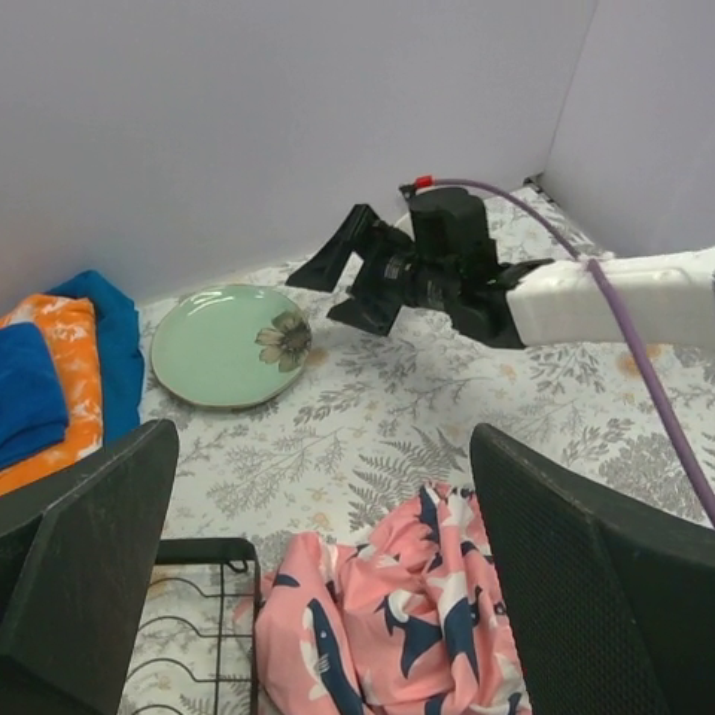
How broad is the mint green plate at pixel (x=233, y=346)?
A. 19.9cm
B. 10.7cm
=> A
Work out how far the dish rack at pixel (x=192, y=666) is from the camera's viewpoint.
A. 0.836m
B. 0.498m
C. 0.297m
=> B
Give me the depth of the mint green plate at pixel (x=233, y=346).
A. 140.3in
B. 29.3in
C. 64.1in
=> B
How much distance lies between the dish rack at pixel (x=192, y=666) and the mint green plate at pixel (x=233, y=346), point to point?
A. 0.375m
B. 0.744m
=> A
